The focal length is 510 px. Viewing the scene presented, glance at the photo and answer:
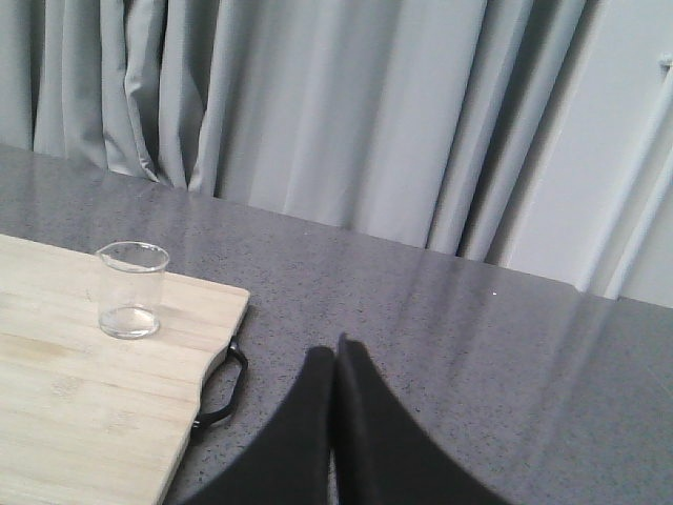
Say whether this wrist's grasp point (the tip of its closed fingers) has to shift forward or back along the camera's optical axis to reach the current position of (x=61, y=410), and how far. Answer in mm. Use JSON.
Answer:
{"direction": "forward", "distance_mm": 194}

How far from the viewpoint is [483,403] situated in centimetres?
45.7

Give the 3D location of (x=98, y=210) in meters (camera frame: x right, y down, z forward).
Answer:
(-0.302, -0.038, 0.648)

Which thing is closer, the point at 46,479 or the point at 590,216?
the point at 46,479

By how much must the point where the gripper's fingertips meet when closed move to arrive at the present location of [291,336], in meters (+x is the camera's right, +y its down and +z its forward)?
(-0.046, 0.058, 0.368)

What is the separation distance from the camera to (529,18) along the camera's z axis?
0.717 metres

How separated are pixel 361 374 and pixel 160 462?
246 millimetres

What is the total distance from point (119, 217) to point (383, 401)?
629mm

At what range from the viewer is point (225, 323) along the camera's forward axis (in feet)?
1.452

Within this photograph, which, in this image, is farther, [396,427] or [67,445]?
[67,445]

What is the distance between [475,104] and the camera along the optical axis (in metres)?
0.744

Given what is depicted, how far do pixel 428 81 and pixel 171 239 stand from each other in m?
0.413

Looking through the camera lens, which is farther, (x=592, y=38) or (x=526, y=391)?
(x=592, y=38)

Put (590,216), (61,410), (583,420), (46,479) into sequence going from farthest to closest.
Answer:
(590,216) > (583,420) > (61,410) > (46,479)

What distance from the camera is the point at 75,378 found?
340mm

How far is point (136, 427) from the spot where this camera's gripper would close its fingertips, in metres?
0.245

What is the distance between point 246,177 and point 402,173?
0.247m

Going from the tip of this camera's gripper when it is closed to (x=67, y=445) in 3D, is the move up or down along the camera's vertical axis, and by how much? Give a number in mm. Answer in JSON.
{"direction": "down", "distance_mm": 82}

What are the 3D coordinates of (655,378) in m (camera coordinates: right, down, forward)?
(0.355, 0.154, 0.585)

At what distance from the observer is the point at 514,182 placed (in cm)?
79.1

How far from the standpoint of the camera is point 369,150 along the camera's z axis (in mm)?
787

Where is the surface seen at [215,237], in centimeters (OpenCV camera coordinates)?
(-16.1, -0.5, 66.2)

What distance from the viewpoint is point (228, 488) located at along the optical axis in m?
0.064

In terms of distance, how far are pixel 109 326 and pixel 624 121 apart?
2.328 ft

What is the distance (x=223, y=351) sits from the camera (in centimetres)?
41.4

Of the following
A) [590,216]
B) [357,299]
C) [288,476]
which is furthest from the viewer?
[590,216]

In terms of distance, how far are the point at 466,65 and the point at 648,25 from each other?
244 mm
